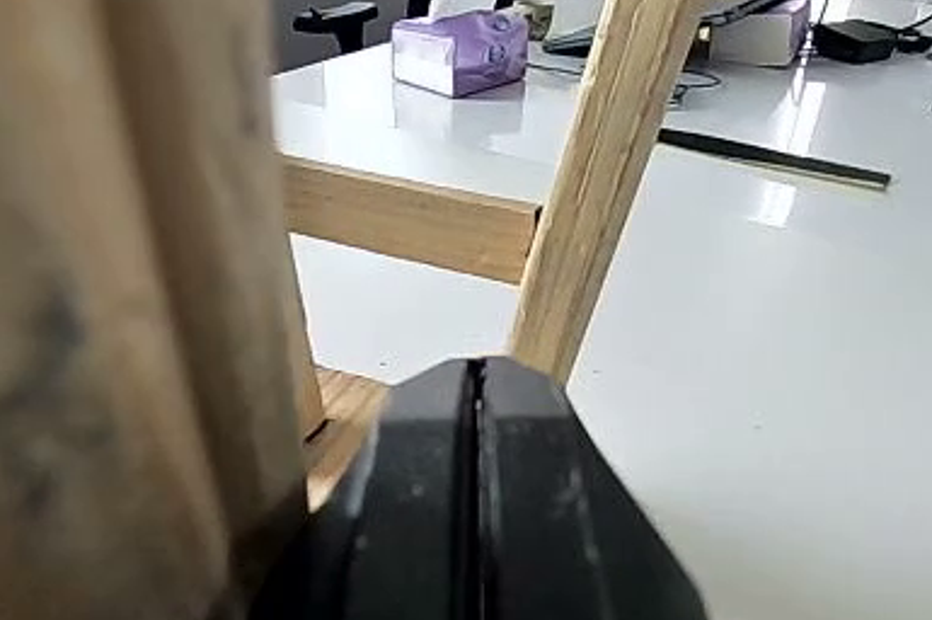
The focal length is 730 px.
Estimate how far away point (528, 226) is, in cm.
20.0
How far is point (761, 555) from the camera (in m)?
0.289
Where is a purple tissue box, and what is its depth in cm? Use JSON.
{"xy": [463, 52], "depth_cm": 72.8}
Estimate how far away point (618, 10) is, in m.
0.161
